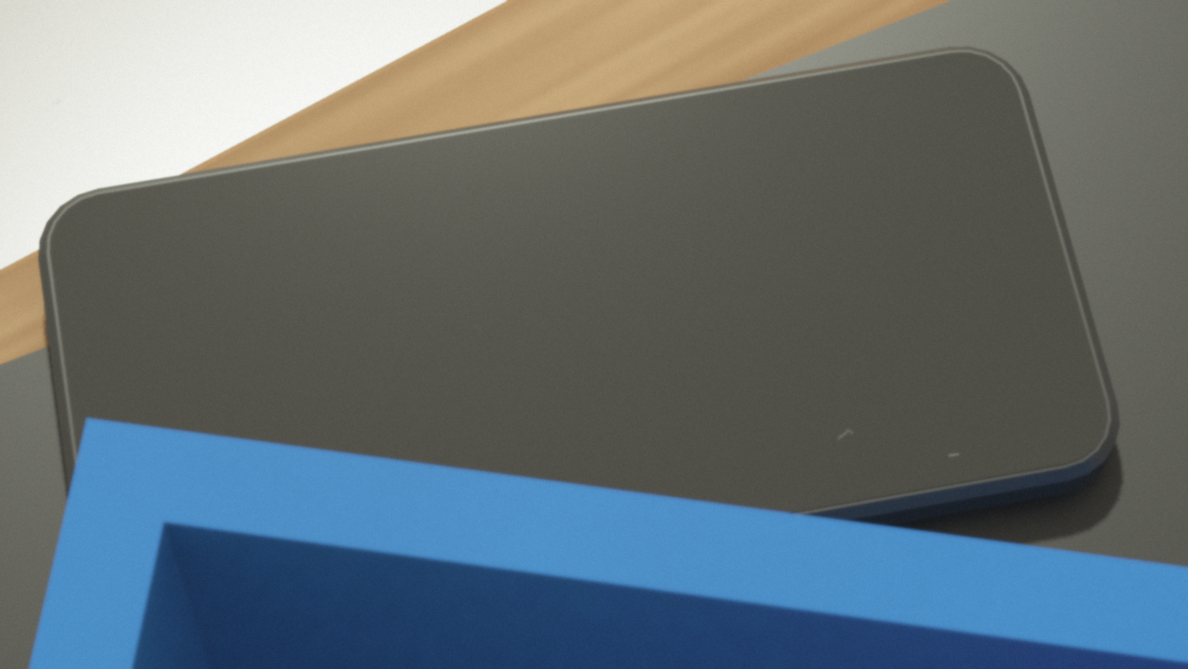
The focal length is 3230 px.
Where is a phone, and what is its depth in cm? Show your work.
Location: (624, 298)
Edge pixels: (60, 428), (1076, 259)
Apparent size = sqrt((1076 - 60)^2 + (428 - 259)^2) = 1030 px
Real size ≈ 15.1 cm
Distance = focal length * real size / apparent size = 3230 * 15.1 / 1030 = 47.4 cm
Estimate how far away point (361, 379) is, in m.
0.468
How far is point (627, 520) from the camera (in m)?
0.339
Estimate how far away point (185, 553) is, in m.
0.347
